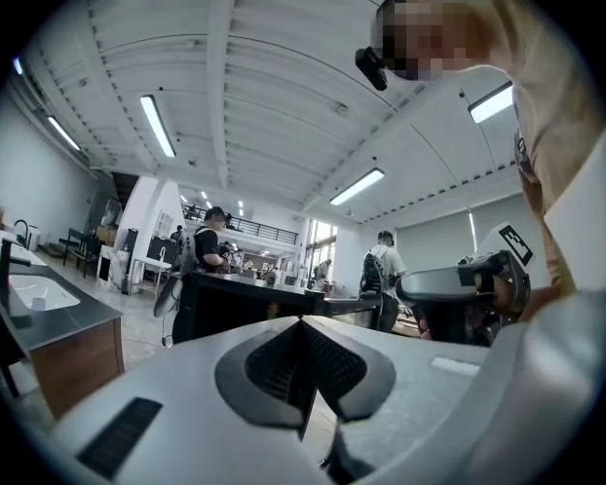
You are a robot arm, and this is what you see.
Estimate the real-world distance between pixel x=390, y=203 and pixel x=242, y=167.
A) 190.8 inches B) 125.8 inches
B) 125.8 inches
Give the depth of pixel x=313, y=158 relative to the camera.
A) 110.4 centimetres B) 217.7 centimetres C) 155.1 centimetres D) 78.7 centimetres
B) 217.7 centimetres
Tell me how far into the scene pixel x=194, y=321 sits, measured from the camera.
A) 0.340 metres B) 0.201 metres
A) 0.340 metres
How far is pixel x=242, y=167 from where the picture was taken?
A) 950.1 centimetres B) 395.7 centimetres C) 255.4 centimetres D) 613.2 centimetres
C) 255.4 centimetres
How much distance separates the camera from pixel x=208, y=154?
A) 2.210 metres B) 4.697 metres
A) 2.210 metres
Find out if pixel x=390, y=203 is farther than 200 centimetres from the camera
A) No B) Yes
B) Yes
